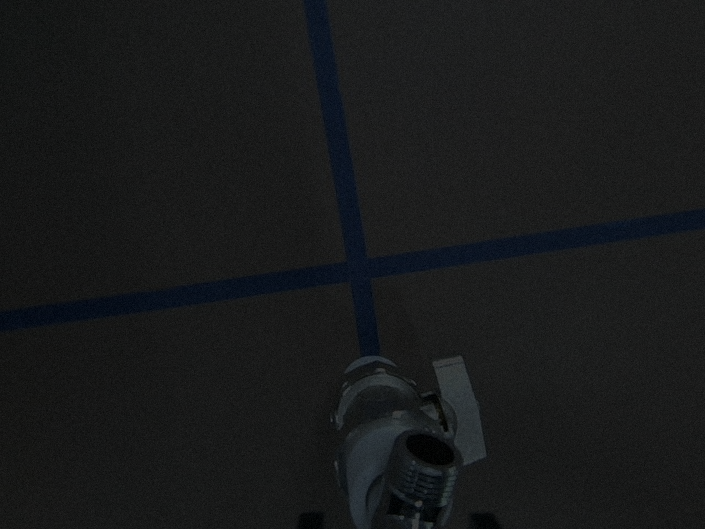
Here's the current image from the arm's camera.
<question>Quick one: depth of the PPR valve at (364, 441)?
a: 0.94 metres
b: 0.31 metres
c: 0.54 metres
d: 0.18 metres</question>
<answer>d: 0.18 metres</answer>
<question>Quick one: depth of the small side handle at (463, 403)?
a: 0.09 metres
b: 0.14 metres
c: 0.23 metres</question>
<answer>c: 0.23 metres</answer>
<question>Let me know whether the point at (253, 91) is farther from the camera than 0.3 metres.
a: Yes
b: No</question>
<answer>b: No</answer>
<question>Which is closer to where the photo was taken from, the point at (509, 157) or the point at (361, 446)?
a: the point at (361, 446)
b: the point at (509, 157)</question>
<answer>a: the point at (361, 446)</answer>
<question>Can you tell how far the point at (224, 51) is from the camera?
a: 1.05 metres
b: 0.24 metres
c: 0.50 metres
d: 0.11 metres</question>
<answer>b: 0.24 metres</answer>
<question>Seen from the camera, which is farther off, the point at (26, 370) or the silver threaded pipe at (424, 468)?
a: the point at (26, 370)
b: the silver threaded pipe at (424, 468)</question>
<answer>a: the point at (26, 370)</answer>
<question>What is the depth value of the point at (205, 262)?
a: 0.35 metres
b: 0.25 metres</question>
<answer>b: 0.25 metres</answer>
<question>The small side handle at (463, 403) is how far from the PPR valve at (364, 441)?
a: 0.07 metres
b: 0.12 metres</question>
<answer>a: 0.07 metres</answer>
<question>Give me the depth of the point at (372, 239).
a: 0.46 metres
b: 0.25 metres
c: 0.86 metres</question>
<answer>b: 0.25 metres</answer>
